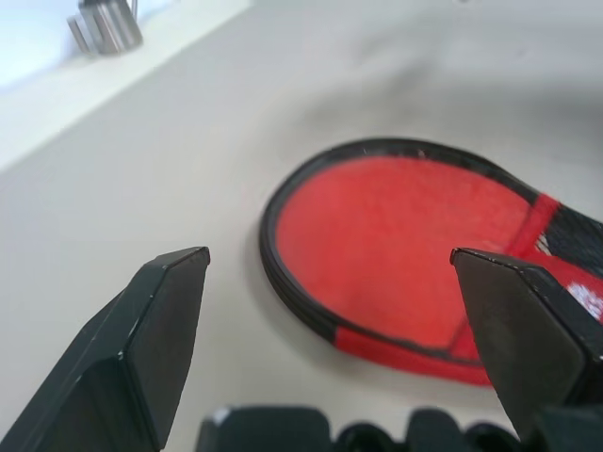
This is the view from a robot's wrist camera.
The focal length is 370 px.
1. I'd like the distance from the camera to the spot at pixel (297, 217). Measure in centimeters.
25.5 cm
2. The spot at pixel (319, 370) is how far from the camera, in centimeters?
19.4 cm
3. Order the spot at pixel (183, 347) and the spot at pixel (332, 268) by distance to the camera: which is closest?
the spot at pixel (183, 347)
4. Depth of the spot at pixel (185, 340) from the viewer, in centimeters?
8.2 cm
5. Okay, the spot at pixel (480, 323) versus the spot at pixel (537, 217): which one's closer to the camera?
the spot at pixel (480, 323)
